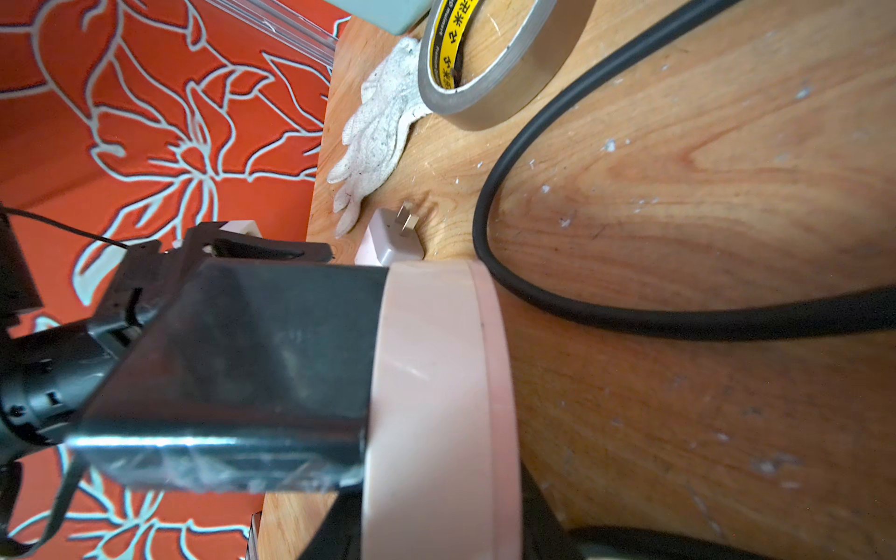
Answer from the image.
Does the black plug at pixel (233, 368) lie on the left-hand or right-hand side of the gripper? left
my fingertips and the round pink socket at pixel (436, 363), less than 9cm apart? yes
